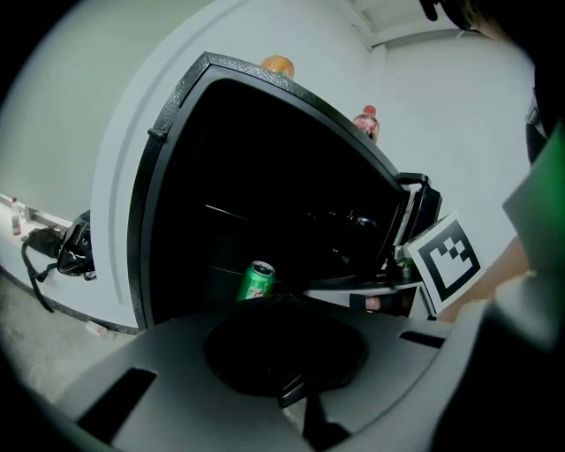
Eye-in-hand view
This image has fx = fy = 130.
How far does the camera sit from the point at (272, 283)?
I'd say 26.3 cm.

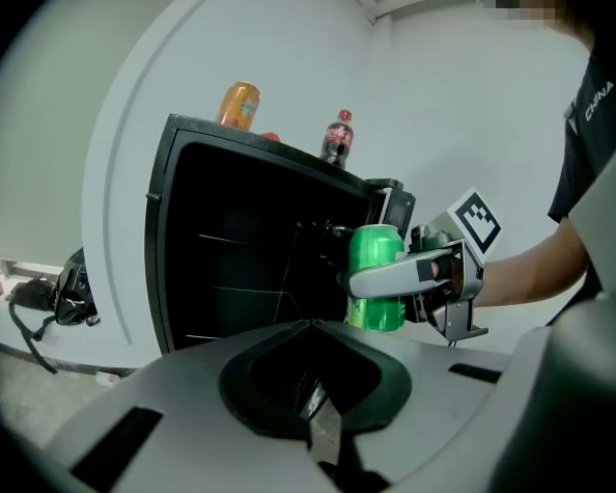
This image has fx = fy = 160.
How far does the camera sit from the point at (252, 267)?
I'd say 51.7 cm.

